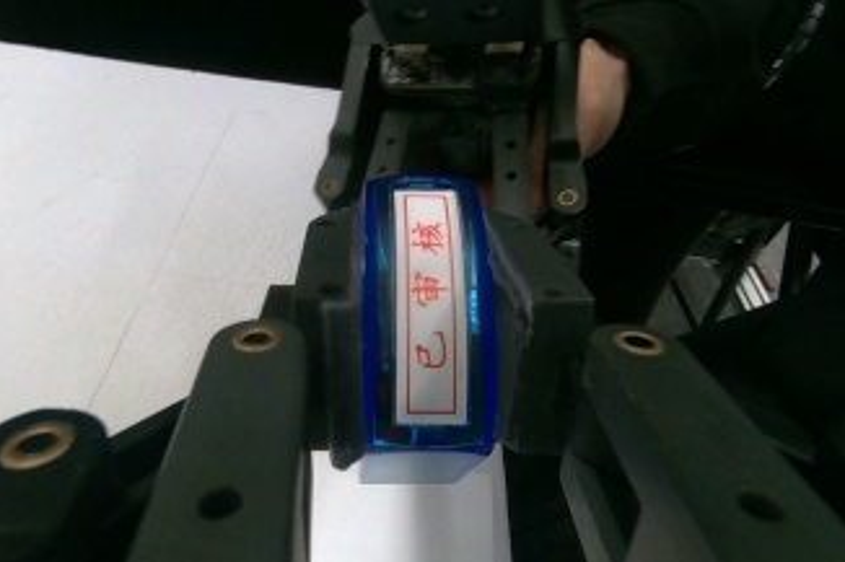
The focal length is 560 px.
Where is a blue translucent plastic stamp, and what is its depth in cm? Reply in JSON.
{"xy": [428, 335], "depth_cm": 9.3}
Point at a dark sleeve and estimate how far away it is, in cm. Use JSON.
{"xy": [682, 34], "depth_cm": 25.1}
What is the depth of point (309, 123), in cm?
45.5
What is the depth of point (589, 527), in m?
0.077
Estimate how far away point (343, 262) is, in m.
0.092
